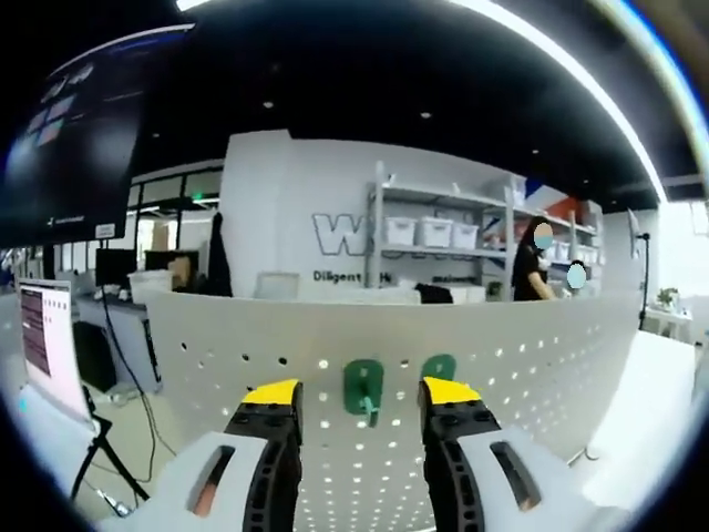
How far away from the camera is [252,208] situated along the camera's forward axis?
2.368m

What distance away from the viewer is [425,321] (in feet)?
0.459

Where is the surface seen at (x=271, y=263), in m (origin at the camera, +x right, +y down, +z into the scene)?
(-0.926, -0.090, 2.425)

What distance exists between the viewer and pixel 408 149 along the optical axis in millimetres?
2660

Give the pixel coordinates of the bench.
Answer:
(654, 388)

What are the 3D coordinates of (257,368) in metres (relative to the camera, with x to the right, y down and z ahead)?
(-0.065, 0.063, 0.134)

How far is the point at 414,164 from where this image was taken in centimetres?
267.9

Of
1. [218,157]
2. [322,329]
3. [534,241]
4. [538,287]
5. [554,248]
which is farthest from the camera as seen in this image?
[218,157]

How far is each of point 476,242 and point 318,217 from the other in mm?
2040

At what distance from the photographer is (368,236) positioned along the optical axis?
105.73 inches

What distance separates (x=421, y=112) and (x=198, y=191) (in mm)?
3251

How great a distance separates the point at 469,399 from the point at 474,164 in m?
3.493

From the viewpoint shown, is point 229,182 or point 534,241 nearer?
point 534,241

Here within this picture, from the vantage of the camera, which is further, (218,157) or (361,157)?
(218,157)

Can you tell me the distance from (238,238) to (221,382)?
8.402 ft

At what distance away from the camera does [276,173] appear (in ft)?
7.906

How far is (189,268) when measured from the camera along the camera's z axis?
2167mm

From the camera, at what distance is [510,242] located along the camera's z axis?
2.133 m
